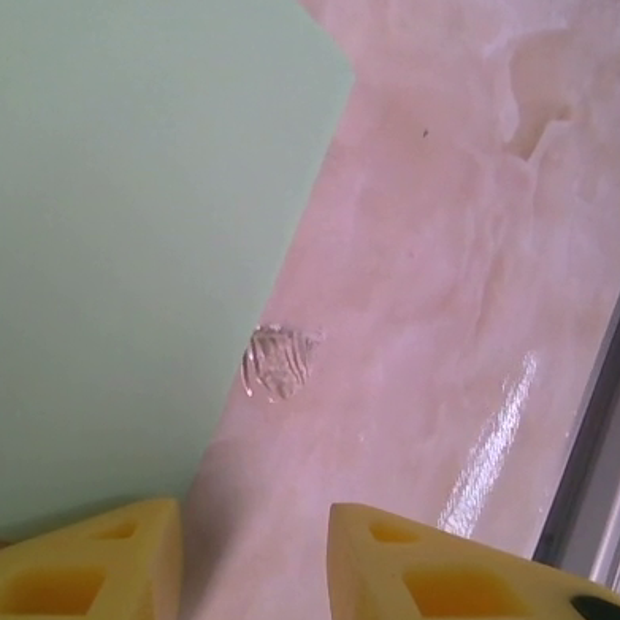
The horizontal and vertical correction to target the light green paper seen at x=43, y=135 is 0.029 metres left and 0.056 metres up.
The distance between the lens and the light green paper seen at x=43, y=135 is 0.084 metres.
